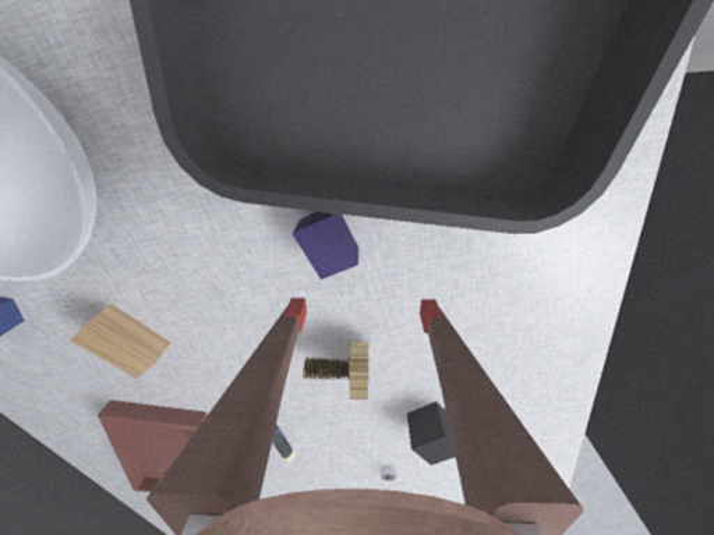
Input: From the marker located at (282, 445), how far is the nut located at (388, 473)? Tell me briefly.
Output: Somewhere around 142 millimeters.
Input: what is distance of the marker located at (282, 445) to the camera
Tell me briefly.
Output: Depth: 337 millimeters.
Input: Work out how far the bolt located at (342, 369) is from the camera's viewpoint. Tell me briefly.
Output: Somewhere near 247 millimeters.
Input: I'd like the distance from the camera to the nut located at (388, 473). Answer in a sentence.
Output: It's roughly 368 millimeters from the lens.
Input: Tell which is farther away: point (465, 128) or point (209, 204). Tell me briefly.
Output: Point (209, 204), I'd say.
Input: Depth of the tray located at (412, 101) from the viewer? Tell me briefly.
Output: About 168 millimeters from the camera.
